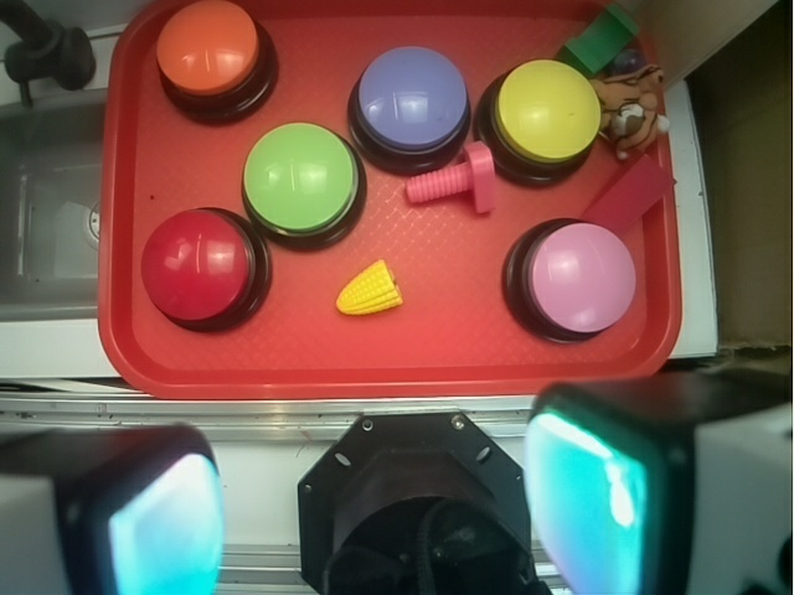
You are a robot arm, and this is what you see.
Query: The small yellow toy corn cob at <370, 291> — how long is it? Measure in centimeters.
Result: It measures roughly 4.2 cm.
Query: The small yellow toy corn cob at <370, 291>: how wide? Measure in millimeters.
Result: Maybe 28 mm.
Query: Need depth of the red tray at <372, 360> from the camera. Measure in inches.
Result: The red tray at <372, 360> sits about 11.3 in away.
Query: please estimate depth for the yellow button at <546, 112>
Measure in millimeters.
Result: I'd say 263 mm.
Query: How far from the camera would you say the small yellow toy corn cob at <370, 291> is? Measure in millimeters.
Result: The small yellow toy corn cob at <370, 291> sits about 268 mm away.
